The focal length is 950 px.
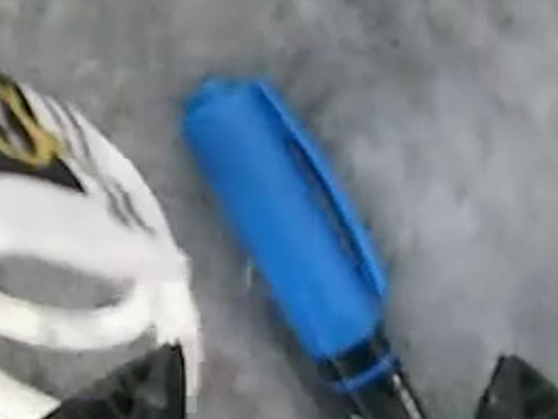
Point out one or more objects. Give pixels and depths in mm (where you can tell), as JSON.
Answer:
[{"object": "blue-capped pen", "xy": [290, 216], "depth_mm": 136}, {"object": "printed tag", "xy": [15, 142]}]

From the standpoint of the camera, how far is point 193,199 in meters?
0.145

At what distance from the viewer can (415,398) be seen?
0.145 m

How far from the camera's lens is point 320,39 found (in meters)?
0.144

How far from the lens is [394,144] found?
14.7cm

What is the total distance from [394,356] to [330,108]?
1.52 inches

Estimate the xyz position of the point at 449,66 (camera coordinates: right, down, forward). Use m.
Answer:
(0.026, -0.022, 0.146)

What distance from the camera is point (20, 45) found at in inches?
5.58

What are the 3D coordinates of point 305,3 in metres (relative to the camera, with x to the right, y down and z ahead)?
(0.004, -0.031, 0.144)

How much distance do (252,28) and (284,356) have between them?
51 millimetres

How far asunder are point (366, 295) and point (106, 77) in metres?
0.051

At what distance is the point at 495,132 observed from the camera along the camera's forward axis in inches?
5.81

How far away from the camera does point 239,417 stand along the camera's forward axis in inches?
5.86

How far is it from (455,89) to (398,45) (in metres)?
0.011

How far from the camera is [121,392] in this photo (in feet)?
0.391
